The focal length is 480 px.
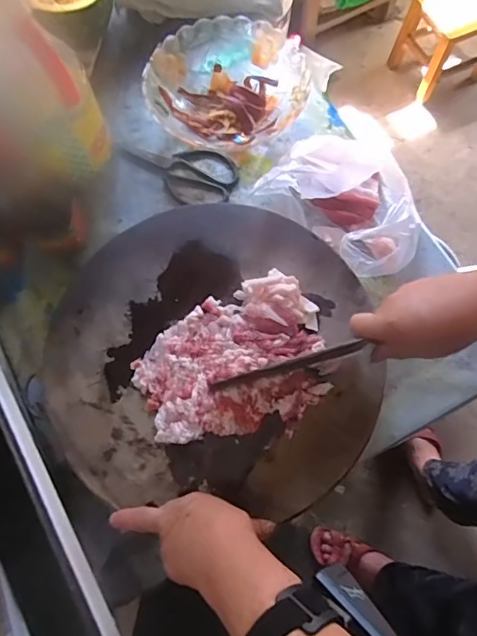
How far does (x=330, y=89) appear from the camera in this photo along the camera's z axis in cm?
163.1

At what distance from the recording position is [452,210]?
1455 millimetres

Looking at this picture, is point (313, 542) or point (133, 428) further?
point (313, 542)

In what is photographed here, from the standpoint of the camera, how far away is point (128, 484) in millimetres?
506

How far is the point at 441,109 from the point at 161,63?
1.24m

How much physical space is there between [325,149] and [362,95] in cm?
121.4

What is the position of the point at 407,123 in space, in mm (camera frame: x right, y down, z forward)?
(553, -636, 1579)

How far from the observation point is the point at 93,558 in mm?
520

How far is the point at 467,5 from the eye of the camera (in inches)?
58.79

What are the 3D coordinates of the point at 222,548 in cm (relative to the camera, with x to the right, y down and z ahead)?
(-1.3, 17.9, 37.6)

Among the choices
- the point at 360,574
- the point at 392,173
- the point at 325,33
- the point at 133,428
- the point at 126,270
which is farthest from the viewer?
the point at 325,33

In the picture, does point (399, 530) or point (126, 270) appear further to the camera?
point (399, 530)

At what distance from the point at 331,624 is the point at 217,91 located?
0.68m

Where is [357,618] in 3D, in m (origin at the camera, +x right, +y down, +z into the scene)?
(0.083, 0.209, 0.337)

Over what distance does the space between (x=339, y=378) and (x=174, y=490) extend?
21.5 centimetres

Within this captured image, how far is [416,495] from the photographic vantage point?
1.18 meters

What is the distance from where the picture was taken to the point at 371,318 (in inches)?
17.95

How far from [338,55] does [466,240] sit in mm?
771

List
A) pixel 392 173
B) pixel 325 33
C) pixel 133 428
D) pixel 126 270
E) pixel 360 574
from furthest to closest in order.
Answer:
1. pixel 325 33
2. pixel 392 173
3. pixel 360 574
4. pixel 126 270
5. pixel 133 428

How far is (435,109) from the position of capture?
1580 millimetres

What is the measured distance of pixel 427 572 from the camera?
0.95 meters

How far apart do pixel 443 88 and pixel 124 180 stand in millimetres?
1364
